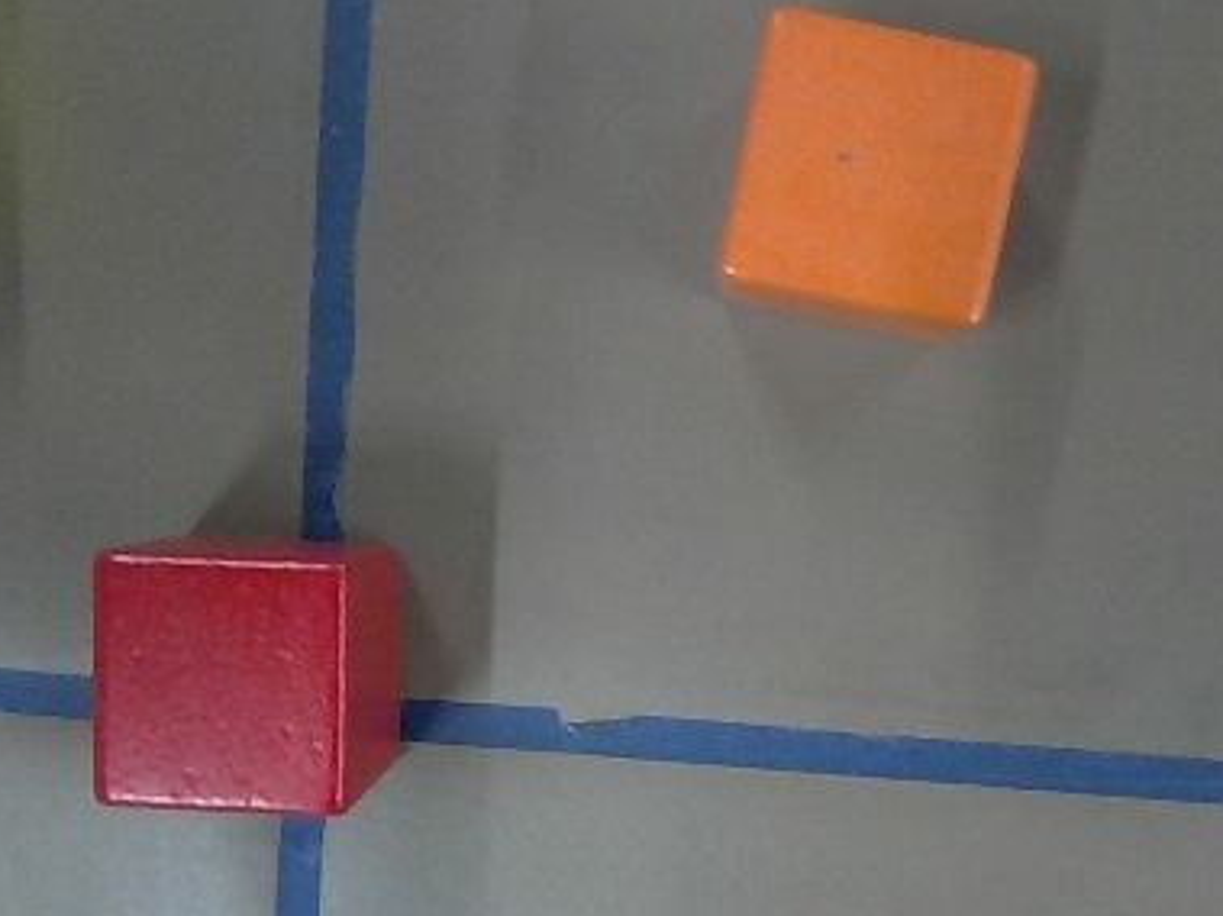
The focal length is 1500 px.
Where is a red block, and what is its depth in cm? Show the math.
Pixel: (253, 685)
Endpoints: (248, 543), (248, 807)
Apparent size = 807 - 543 = 264 px
True size ≈ 5.1 cm
Distance = focal length · true size / apparent size = 1500 · 5.1 / 264 = 29.0 cm
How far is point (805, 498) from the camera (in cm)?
32.8
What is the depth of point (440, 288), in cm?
32.4
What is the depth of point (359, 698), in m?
0.297
